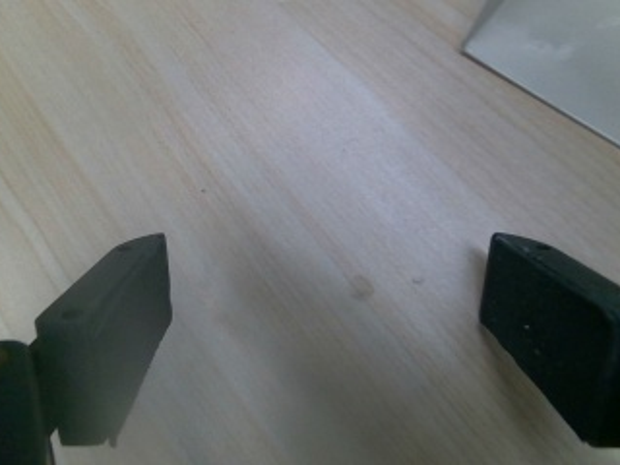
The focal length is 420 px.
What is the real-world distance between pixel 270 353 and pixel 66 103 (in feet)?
0.353

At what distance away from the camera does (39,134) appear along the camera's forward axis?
0.136 meters

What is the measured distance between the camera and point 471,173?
0.376 feet

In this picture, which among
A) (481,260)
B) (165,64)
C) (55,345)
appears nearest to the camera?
(55,345)

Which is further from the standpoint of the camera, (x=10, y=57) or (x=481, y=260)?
(x=10, y=57)

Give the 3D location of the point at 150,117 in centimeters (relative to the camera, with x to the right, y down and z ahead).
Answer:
(-5.1, -3.7, 13.2)

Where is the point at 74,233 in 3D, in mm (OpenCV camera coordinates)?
(-73, 0, 126)

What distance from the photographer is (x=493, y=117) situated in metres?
0.117

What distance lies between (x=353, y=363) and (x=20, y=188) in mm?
119

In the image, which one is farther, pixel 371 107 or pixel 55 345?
pixel 371 107

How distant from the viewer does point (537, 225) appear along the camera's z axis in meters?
0.110

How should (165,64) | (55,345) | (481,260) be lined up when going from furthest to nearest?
(165,64) > (481,260) > (55,345)

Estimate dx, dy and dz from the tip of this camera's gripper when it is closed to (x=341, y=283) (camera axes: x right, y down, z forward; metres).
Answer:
(0.005, 0.007, 0.000)

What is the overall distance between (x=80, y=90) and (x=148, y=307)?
0.094m

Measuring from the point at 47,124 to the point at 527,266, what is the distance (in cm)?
14.7

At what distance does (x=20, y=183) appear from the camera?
0.133 metres

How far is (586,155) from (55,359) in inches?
5.00

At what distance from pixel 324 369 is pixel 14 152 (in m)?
0.124

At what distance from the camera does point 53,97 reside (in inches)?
5.47

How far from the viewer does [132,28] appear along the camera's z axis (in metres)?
0.141

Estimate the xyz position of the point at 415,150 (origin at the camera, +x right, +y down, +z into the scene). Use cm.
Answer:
(2.9, -2.3, 11.8)

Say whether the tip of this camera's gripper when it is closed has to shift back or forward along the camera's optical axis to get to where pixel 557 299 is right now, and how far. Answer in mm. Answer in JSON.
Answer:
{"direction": "back", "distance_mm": 42}

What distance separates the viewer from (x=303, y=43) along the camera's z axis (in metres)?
0.130

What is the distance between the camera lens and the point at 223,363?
0.112 meters

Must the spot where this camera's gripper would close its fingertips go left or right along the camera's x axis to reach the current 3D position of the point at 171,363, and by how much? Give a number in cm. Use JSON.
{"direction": "left", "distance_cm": 4.1}

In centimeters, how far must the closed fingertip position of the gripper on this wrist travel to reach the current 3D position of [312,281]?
0.7
